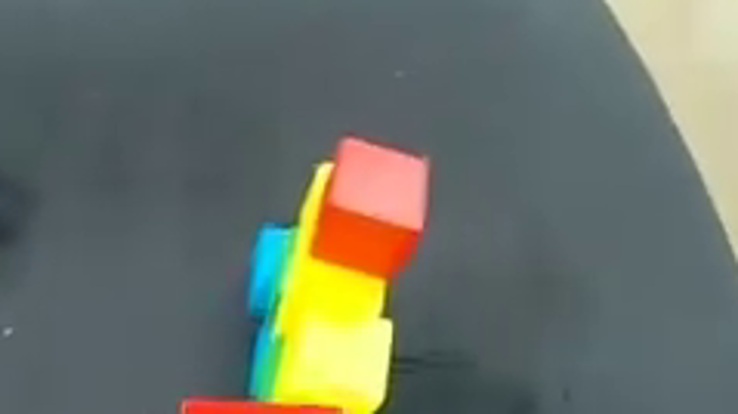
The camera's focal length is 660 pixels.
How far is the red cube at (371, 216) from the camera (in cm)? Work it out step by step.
Physical size ≈ 4.1 cm
Endpoints: (356, 271), (391, 149)
Size in pixels = √((391 - 356)² + (271 - 149)²) = 127 px
Depth = focal length × physical size / size in pixels = 660 × 4.1 / 127 = 21.3 cm
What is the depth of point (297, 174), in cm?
35.5
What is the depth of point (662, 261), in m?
0.360
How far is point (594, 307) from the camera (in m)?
0.330
